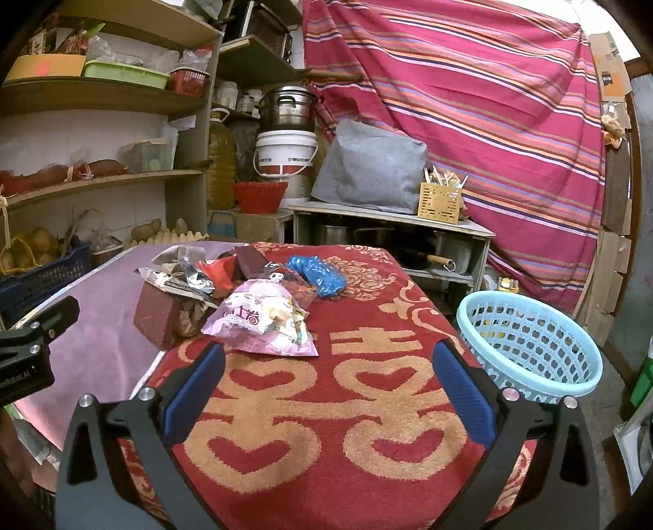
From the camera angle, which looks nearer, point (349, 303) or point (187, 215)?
point (349, 303)

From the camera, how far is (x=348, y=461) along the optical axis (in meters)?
0.132

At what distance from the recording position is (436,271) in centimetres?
88.8

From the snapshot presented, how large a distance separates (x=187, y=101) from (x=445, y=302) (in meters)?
1.409

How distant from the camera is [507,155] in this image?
35.85 inches

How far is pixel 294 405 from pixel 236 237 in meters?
0.831

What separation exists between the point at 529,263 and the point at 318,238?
112.4cm

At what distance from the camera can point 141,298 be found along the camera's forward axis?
251 millimetres

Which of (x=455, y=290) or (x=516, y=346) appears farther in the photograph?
(x=455, y=290)

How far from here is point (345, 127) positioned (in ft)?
3.095

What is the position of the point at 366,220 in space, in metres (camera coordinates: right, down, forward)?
(0.166, -0.203, 1.055)

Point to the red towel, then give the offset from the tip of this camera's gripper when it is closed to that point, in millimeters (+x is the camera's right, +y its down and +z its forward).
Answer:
(327, 428), offset (-1, 83, 30)

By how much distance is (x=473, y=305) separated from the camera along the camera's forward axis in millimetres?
339

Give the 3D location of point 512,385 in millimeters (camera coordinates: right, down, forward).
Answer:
(188, 120, 183)

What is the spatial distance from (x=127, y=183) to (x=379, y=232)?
1122mm

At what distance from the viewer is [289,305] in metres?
0.242

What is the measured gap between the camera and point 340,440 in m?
0.149

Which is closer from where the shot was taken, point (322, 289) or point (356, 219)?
point (322, 289)
